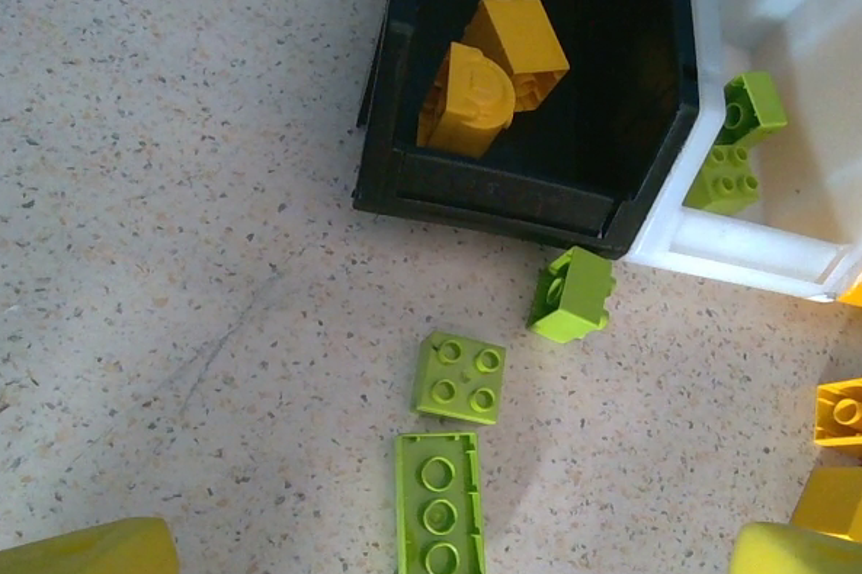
In the camera's view, which direction should the gripper travel to reach the square green brick at (755, 114), right or left?
=> Right.
To group a napkin with the square green brick at (755, 114), which side of the photo, left or right, should it be placed on?
=> Right.
Is the yellow brick at (852, 503)'s pixel x-coordinate less than half the image width?
=> No.
To slide the small green brick at (458, 382) away from the yellow brick at (852, 503), which way do I push it, left or right, from the camera's view?
=> Left.
